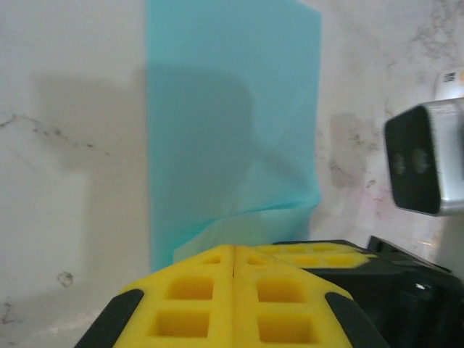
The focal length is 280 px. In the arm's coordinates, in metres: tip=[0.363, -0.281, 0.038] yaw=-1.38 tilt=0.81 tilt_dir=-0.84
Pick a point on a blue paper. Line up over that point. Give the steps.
Blue paper: at (233, 67)
Where the gripper would land: (192, 240)
Offset right in the picture ≈ 0.021 m
Offset up in the picture ≈ 0.070 m
Picture right, in the arm's axes = (cos(yaw), sin(yaw)) = (cos(-1.38), sin(-1.38)) = (0.190, -0.982)
Picture up, in the arm's axes = (-sin(yaw), cos(yaw)) = (0.982, 0.190)
Move = offset right · picture right + offset up · picture up = 0.021 · (0.190, -0.982) + 0.070 · (0.982, 0.190) = (0.073, -0.007) m
Goal = tip + move = (0.363, -0.281) + (0.073, -0.007) = (0.436, -0.288) m
Distance to move = √(0.073² + (-0.007)²) = 0.073 m
Lined up before the move (within 0.02 m)? 0.073 ≥ 0.02, so no
